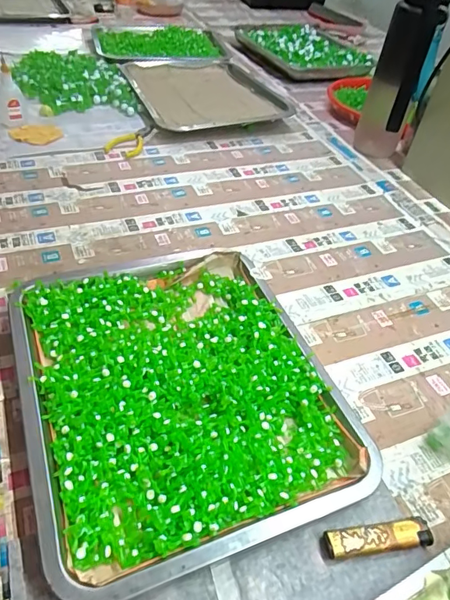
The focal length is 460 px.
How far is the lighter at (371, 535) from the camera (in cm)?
34.0
